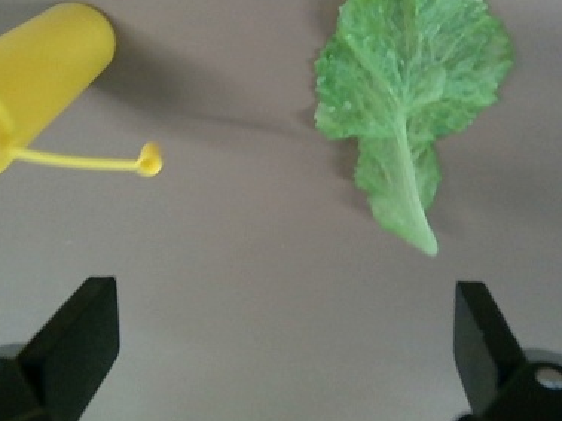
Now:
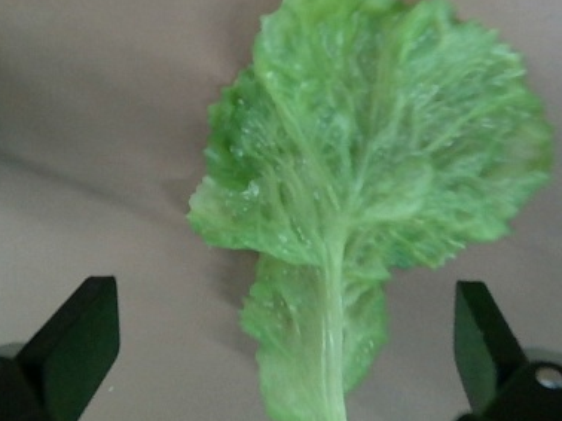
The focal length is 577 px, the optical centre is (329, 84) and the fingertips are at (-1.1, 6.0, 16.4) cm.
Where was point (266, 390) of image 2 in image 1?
[378, 215]
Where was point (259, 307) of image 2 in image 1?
[364, 169]
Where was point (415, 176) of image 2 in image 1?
[437, 76]
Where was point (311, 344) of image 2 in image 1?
[398, 181]
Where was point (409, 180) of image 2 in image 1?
[434, 79]
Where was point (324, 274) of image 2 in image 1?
[398, 141]
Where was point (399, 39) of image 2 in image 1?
[413, 3]
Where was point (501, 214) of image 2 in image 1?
[490, 89]
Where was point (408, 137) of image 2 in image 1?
[428, 56]
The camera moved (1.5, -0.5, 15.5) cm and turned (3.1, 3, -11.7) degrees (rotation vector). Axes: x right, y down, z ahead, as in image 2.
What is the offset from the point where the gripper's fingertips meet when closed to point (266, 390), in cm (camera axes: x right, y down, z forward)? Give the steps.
In image 1: (378, 215)
Lens distortion: small
With the camera's turn undone = (378, 215) rotated by (-3.1, -3, 11.7) degrees = (317, 252)
Shift in y = 252 − 390 = -138 px
Pixels from centre = 252 − 84 = 168 px
Depth = (focal length × move down − pixels from centre × move ahead) ÷ shift = (577 × (-0.5) − 168 × 15.5) ÷ (-138) = (-288.5 − 2604) ÷ (-138) = -2892.5 ÷ (-138) = 21.0 cm
Right of the camera = (x − centre x) × depth ÷ focal length = (266 − 329) × 21.0 ÷ 577 = -2.3 cm
Down from the camera = (y − centre y) × depth ÷ focal length = (390 − 84) × 21.0 ÷ 577 = 11.1 cm
Offset = (right, down, depth) − fingertips = (-2.3, 11.1, 21.0) − (-1.1, 6.0, 16.4) = (-1.2, 5.1, 4.6) cm
Would the fingertips close on that exact spot? no
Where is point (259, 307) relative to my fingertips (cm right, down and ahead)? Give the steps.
In image 1: (364, 169)
Lens distortion: small
With the camera's turn undone = (364, 169) rotated by (-3.1, -3, 11.7) degrees = (313, 203)
Shift in y = 203 − 307 = -104 px
Pixels from centre = 203 − 84 = 119 px
Depth = (focal length × move down − pixels from centre × move ahead) ÷ shift = (577 × (-0.5) − 119 × 15.5) ÷ (-104) = (-288.5 − 1844.5) ÷ (-104) = -2133 ÷ (-104) = 20.5 cm
Right of the camera = (x − centre x) × depth ÷ focal length = (259 − 329) × 20.5 ÷ 577 = -2.5 cm
Down from the camera = (y − centre y) × depth ÷ focal length = (307 − 84) × 20.5 ÷ 577 = 7.9 cm
Offset = (right, down, depth) − fingertips = (-2.5, 7.9, 20.5) − (-1.1, 6.0, 16.4) = (-1.4, 1.9, 4.1) cm
Would the fingertips close on that exact spot? no
